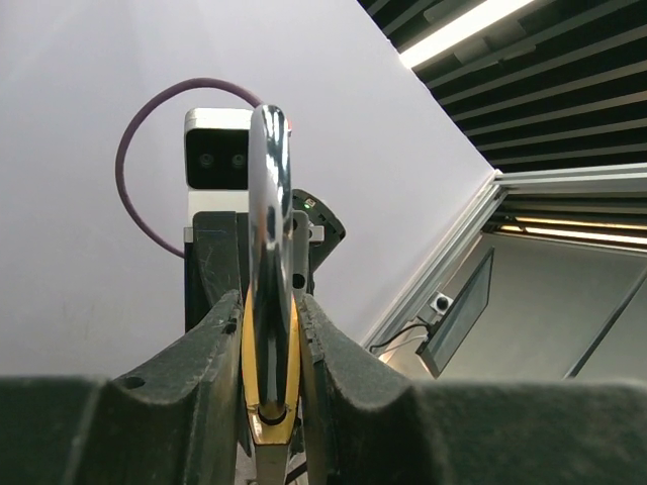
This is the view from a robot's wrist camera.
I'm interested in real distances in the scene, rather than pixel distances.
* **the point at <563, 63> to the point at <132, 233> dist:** 237 centimeters
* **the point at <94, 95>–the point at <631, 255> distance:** 350 centimeters
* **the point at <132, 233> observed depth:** 73 centimeters
